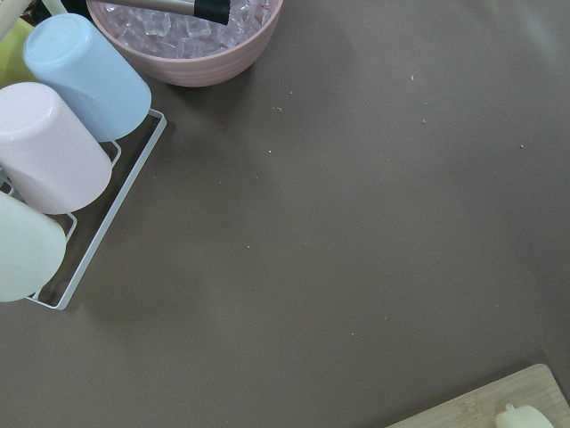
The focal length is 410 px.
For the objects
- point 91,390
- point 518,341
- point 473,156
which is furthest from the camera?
point 473,156

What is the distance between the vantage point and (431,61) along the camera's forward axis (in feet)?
1.66

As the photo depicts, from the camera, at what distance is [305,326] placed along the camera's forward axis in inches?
15.84

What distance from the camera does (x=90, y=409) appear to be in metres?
0.37

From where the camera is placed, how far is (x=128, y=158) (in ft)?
1.48

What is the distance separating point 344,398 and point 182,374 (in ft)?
0.50

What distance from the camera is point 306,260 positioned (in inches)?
16.66

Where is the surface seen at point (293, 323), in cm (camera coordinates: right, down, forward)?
(0.8, 10.4, 40.3)

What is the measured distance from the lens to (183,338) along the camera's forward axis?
1.297 feet

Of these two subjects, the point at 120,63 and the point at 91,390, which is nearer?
the point at 120,63

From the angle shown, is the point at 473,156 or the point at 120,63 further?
the point at 473,156

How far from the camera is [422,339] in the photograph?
1.317ft

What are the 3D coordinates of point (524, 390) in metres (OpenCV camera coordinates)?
(0.216, 0.158, 0.374)

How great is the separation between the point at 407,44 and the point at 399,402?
409 millimetres

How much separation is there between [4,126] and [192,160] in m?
0.19

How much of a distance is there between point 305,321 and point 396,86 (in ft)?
0.97

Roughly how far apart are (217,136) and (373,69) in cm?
20.5

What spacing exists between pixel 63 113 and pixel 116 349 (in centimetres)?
21.9

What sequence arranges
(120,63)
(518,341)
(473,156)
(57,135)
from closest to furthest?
(57,135)
(120,63)
(518,341)
(473,156)

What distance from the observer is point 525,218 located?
44.6 cm

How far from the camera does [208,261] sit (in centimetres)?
42.0

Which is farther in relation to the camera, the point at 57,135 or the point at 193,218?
the point at 193,218

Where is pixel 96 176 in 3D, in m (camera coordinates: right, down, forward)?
(-0.156, -0.032, 0.342)
